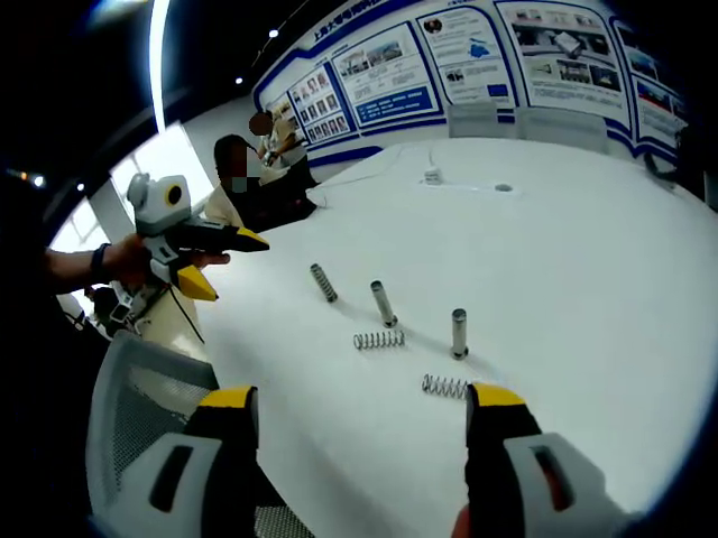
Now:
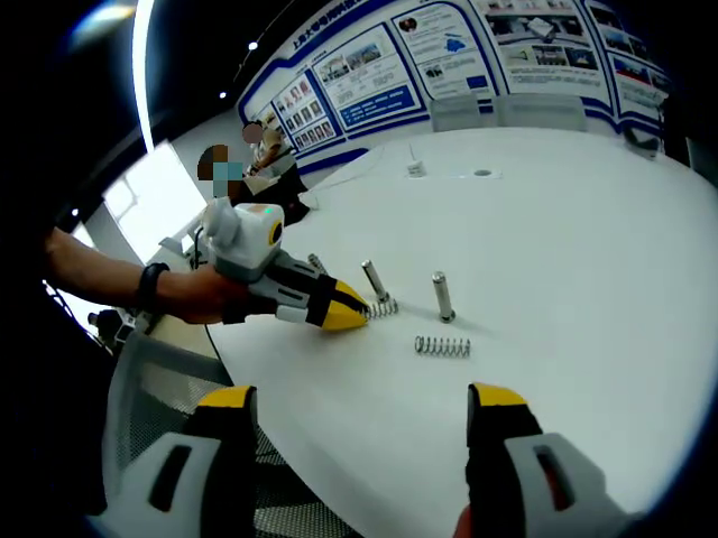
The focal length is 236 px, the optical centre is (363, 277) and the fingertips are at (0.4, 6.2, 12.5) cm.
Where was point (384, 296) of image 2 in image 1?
[391, 320]
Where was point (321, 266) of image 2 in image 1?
[324, 278]
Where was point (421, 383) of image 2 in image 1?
[425, 426]
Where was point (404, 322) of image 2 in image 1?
[411, 354]
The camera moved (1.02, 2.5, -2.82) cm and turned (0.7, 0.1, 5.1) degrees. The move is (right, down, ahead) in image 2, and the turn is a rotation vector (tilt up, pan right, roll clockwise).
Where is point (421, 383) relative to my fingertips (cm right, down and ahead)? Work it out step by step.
Same point in image 1: (425, 426)
Lens distortion: too large to triangulate
Depth by eye ≈ 18.7 cm
Right of the camera ≈ 5.0 cm
Down from the camera ≈ 9.3 cm
Offset = (right, down, depth) - fingertips = (5.0, 9.3, 18.7) - (0.4, 6.2, 12.5) = (4.6, 3.1, 6.2) cm
Would closing now pinch that exact spot? no
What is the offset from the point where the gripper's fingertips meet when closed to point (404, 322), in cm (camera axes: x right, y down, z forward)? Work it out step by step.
Same point in image 1: (411, 354)
Lens distortion: too large to triangulate
Depth by eye ≈ 24.6 cm
Right of the camera ≈ 4.4 cm
Down from the camera ≈ 4.8 cm
Offset = (right, down, depth) - fingertips = (4.4, 4.8, 24.6) - (0.4, 6.2, 12.5) = (4.0, -1.4, 12.1) cm
Would closing now pinch that exact spot? no
